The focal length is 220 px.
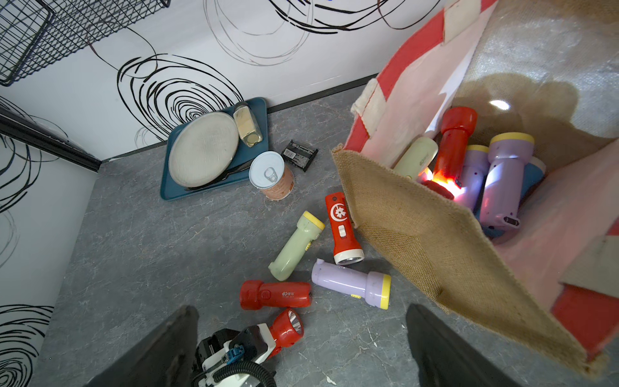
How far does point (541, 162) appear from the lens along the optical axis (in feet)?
0.983

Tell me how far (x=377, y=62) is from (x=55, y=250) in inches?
38.33

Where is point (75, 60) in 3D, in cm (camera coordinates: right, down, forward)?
(-49.0, -26.6, 46.4)

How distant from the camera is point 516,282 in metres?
0.118

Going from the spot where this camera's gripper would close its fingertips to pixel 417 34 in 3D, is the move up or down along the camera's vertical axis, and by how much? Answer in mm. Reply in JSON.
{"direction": "up", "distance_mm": 193}

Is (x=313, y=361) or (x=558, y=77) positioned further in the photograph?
(x=313, y=361)

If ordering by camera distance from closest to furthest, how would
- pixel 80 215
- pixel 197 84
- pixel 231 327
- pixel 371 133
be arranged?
pixel 371 133
pixel 231 327
pixel 197 84
pixel 80 215

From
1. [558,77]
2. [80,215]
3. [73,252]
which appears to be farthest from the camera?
[80,215]

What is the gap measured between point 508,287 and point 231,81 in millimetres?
580

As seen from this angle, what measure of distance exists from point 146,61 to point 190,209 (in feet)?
1.040

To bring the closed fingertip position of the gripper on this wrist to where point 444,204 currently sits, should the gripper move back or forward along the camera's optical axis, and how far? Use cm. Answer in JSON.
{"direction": "forward", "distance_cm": 5.1}

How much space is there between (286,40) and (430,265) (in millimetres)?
465

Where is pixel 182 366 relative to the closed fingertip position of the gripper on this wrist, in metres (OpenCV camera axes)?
(-0.047, 0.012, -0.012)

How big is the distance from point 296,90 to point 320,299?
1.479ft

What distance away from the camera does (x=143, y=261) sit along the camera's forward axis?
51.0cm

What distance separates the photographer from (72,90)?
526 millimetres

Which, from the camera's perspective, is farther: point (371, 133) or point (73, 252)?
point (73, 252)

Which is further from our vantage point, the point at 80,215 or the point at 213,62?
the point at 80,215

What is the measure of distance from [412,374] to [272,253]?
275 mm

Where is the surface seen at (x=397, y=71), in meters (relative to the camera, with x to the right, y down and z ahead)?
(0.095, -0.114, 0.217)

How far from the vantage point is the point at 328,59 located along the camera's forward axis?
1.594 feet

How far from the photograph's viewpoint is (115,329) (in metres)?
0.469

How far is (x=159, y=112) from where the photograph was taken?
59.3 cm

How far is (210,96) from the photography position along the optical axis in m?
0.557

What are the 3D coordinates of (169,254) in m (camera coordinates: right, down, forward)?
(-0.306, 0.132, 0.495)

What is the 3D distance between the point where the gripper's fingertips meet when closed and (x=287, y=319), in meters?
0.275

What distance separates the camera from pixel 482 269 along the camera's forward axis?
0.494ft
